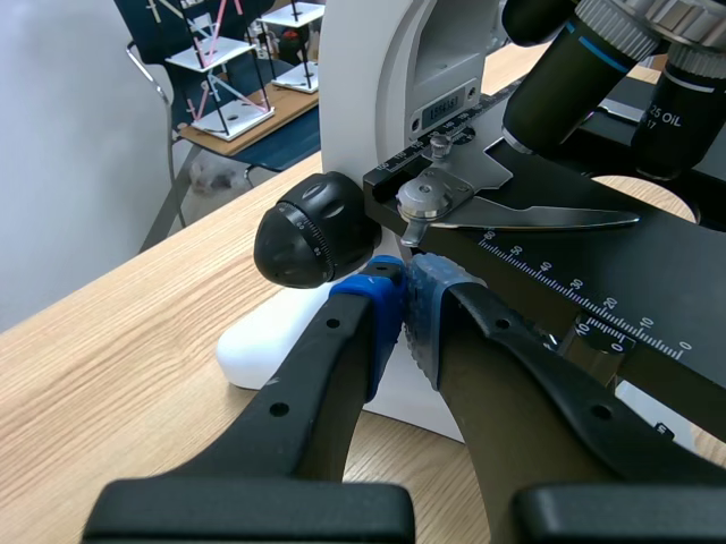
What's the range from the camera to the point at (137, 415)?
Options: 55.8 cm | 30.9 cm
30.9 cm
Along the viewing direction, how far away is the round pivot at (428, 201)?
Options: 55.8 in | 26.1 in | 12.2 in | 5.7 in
5.7 in
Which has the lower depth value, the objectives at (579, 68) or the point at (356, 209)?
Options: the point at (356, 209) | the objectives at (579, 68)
the objectives at (579, 68)
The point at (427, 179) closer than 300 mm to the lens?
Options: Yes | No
Yes
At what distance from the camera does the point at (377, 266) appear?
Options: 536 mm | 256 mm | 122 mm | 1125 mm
122 mm
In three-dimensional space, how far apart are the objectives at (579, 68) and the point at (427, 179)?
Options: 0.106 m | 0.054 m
0.054 m
